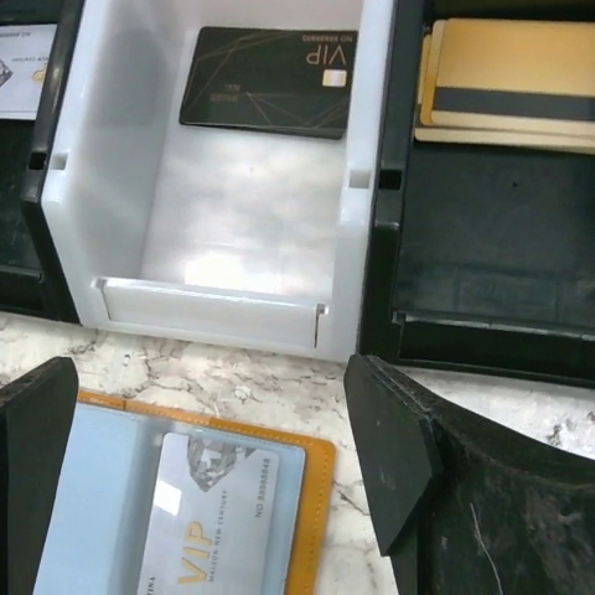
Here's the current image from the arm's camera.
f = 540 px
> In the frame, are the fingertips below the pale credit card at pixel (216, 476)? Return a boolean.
False.
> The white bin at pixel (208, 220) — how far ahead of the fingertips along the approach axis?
12 cm in the pointing direction.
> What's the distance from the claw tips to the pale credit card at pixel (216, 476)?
I estimate 11 cm.
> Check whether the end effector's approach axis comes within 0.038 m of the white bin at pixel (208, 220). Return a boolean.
False
